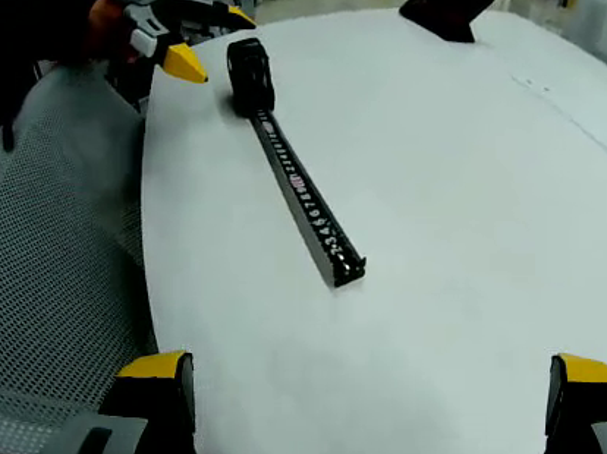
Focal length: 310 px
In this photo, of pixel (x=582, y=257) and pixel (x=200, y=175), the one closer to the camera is pixel (x=582, y=257).
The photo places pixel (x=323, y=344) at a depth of 20 centimeters.
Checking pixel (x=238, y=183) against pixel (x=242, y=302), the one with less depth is pixel (x=242, y=302).
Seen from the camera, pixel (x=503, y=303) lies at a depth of 19 centimeters.
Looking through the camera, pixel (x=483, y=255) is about 22 centimeters away.
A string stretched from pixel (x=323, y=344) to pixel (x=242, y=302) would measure 7 centimeters.
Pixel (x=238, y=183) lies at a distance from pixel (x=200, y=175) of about 5 centimeters.
